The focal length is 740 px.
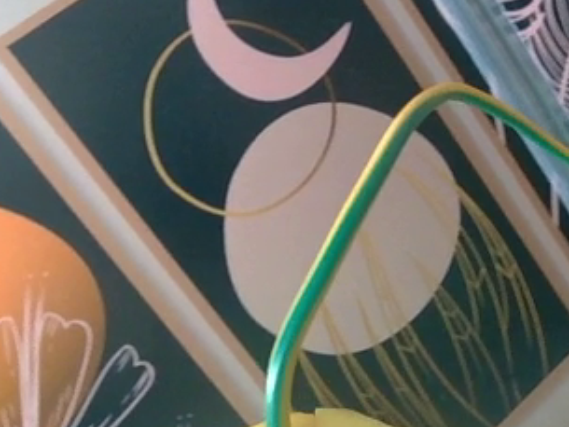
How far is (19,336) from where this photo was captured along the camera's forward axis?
0.653 m

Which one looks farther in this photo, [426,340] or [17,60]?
[426,340]

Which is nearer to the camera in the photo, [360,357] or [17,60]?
[17,60]

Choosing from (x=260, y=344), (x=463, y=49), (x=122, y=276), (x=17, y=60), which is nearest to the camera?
(x=17, y=60)

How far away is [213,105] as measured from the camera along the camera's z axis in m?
0.694

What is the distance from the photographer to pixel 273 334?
726 millimetres

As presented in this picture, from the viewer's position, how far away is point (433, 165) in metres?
0.769

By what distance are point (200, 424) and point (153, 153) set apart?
25.9 cm

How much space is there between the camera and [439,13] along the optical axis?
0.759 meters

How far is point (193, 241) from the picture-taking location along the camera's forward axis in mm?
696

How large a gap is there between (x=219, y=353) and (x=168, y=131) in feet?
0.707

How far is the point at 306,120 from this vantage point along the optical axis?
724 mm

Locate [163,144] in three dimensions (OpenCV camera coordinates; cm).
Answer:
(-11.2, -6.4, 68.1)

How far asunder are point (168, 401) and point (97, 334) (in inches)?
3.66

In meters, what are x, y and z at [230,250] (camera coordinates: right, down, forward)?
(-0.051, 0.035, 0.708)

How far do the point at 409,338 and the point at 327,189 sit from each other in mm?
181

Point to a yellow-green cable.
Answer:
[280, 368]

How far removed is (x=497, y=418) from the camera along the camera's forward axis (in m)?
0.810
